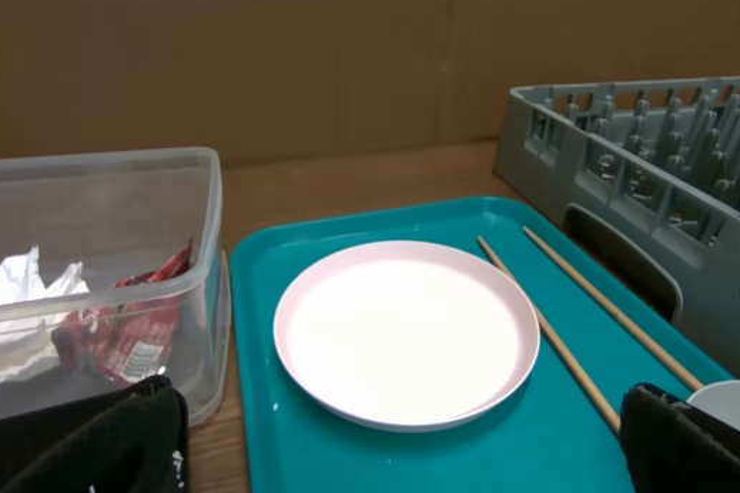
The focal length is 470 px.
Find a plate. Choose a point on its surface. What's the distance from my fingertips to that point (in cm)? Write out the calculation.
Where the fingertips would meet: at (397, 401), depth ≈ 9.5 cm
Plate: at (408, 334), depth ≈ 33.9 cm
Ahead = object depth − fingertip depth = 33.9 − 9.5 = 24.4 cm
Right of the fingertips ≈ 0.6 cm
Down from the fingertips ≈ 3.7 cm
Total distance = √(ahead² + right² + down²) = √(24.4² + 0.6² + 3.7²) = 24.7 cm
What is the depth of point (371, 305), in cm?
36.2
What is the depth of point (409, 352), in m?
0.325
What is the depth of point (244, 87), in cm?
54.6
